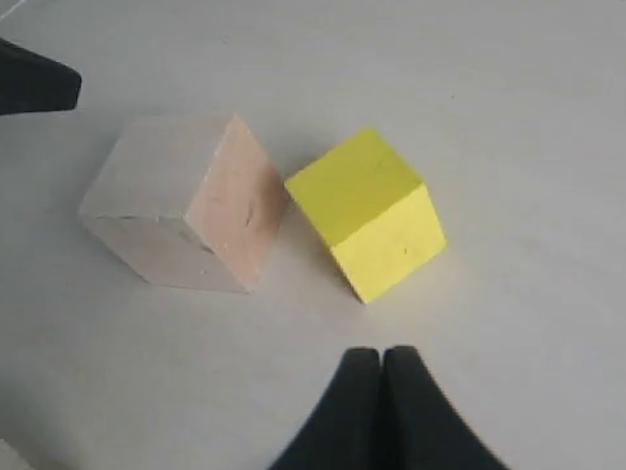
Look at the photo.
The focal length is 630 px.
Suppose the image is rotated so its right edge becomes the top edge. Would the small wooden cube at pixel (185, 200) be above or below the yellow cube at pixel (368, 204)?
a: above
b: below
b
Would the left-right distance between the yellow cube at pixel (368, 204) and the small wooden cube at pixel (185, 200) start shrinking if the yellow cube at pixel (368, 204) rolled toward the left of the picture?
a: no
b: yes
b
